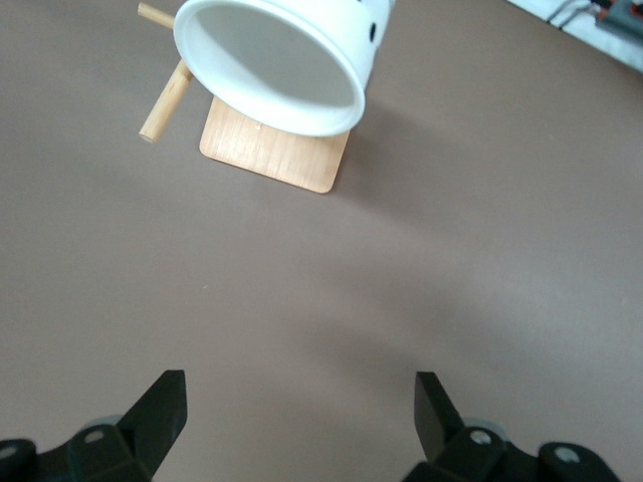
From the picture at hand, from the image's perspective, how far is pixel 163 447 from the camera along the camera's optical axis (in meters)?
0.132

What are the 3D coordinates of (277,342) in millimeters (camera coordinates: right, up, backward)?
(-56, -117, -467)

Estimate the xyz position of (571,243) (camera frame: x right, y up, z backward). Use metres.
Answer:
(0.288, 0.002, -0.451)

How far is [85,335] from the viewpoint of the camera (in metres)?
0.472

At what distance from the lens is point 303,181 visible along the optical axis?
1.471 feet

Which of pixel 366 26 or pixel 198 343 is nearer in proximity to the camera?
pixel 366 26

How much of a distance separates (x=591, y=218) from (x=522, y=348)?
17.2 centimetres

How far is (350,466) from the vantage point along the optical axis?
0.473 metres

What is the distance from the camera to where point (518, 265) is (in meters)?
0.454

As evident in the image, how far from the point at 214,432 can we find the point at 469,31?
56.2 centimetres

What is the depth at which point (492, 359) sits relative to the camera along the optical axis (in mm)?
461

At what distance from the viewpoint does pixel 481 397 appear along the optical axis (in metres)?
0.464

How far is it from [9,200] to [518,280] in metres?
0.615

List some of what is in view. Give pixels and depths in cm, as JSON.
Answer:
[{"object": "cup", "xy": [270, 59], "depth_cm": 21.3}]

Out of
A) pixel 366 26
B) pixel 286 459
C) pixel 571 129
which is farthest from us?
pixel 286 459

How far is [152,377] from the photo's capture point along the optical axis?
1.552ft

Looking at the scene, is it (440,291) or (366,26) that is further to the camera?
(440,291)

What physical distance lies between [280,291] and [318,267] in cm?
5.4
